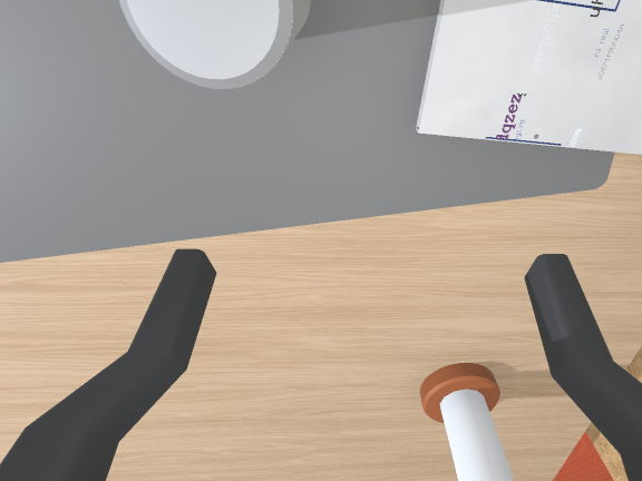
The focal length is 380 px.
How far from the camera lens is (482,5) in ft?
0.72

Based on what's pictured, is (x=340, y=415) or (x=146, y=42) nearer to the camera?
(x=146, y=42)

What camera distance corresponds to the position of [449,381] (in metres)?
0.41

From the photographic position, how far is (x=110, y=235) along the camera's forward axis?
33.0 cm

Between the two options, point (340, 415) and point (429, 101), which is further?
point (340, 415)

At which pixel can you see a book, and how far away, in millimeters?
(611,54), 229 millimeters

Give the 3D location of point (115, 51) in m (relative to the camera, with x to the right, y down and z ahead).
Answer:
(-0.127, -0.118, 0.253)

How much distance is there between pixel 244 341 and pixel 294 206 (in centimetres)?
16.6

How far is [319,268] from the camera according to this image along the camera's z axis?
13.62 inches

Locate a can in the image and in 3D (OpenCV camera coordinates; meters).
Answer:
(215, 18), at (-0.032, -0.069, 0.122)

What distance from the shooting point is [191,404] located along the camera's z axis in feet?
1.50

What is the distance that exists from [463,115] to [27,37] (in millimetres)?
277

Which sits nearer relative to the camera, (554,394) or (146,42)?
(146,42)

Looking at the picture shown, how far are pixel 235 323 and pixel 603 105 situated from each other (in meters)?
0.36

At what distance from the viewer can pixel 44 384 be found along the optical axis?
1.437 ft

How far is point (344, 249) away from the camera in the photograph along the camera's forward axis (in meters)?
0.33

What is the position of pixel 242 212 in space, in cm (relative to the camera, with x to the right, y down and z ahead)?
(-6.2, -2.3, 31.5)

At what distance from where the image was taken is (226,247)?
335 millimetres

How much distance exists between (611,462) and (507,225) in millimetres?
568
